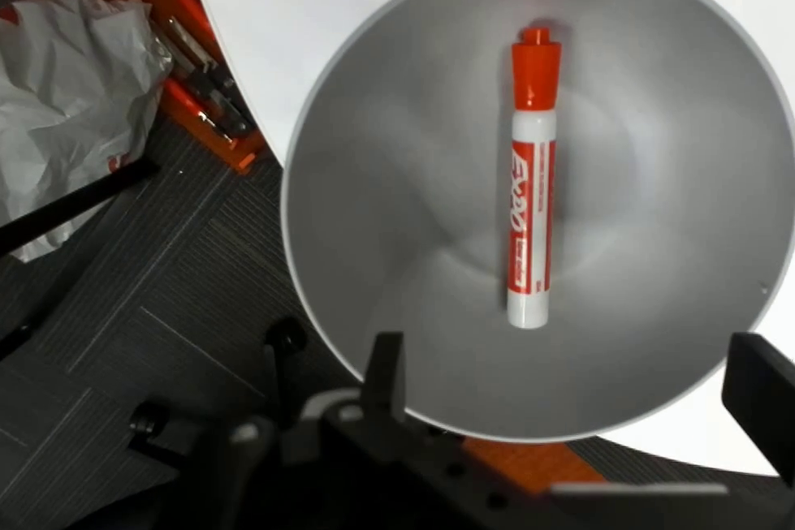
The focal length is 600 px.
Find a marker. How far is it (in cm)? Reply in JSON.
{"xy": [531, 204], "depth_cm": 22.8}
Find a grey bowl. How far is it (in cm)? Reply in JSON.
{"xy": [658, 260], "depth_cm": 24.9}
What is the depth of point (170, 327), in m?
1.139
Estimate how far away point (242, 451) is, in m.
0.102
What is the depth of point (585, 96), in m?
0.235
